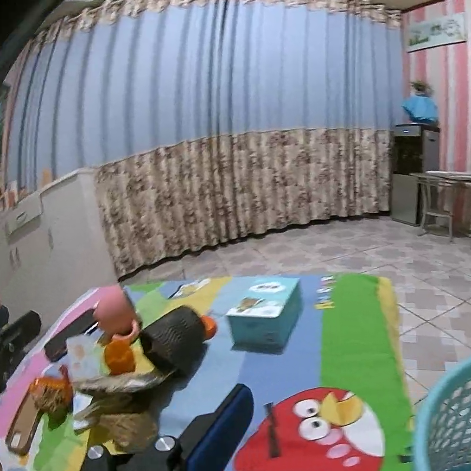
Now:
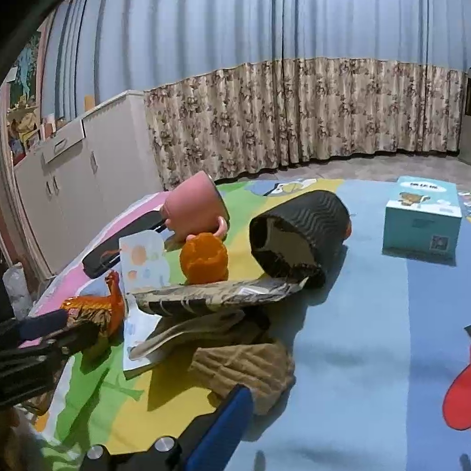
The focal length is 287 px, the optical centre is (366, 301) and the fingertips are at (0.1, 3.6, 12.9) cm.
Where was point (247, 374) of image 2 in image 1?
[125, 429]
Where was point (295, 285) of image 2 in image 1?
[161, 379]
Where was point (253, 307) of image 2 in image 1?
[134, 393]
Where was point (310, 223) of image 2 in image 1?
[168, 336]
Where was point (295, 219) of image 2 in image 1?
[158, 334]
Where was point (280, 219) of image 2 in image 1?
[149, 336]
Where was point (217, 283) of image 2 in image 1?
[123, 375]
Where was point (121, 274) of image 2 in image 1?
[69, 366]
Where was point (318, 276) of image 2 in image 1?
[178, 371]
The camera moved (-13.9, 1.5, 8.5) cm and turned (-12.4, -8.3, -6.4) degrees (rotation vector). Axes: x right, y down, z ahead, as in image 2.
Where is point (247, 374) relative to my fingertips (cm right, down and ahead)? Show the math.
Match in image 1: (125, 429)
Lens distortion: too large to triangulate
Estimated depth ≈ 13.2 cm
Right of the camera ≈ -6.0 cm
Down from the camera ≈ 3.7 cm
Offset = (right, down, depth) - fingertips = (-6.0, 3.7, 13.2) - (0.1, 3.6, 12.9) = (-6.1, 0.1, 0.3) cm
Between the fingers? no
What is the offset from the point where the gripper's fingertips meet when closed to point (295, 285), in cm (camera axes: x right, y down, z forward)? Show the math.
Match in image 1: (161, 379)
Lens distortion: too large to triangulate
Estimated depth ≈ 19.4 cm
Right of the camera = (x - centre x) × depth / focal length = (295 - 366) × 19.4 / 287 = -4.8 cm
Down from the camera = (y - centre y) × depth / focal length = (285 - 301) × 19.4 / 287 = -1.1 cm
Offset = (right, down, depth) - fingertips = (-4.8, -1.1, 19.4) - (0.1, 3.6, 12.9) = (-4.9, -4.7, 6.5) cm
Between the fingers? no
